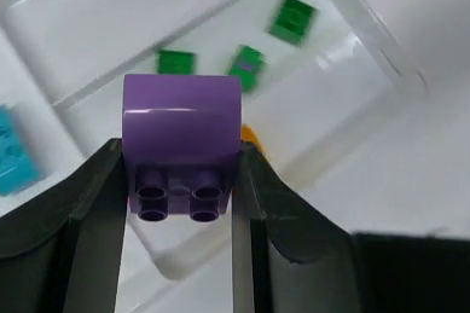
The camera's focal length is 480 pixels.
<question>Going left to right through the image, is the purple lego seen at <181, 117> the first of the green lego seen at <294, 18> and the purple lego seen at <181, 117> you would count?</question>
<answer>yes</answer>
<question>Would pushing the purple lego seen at <181, 117> away from the green lego seen at <294, 18> send it rightward in this image?</question>
<answer>no</answer>
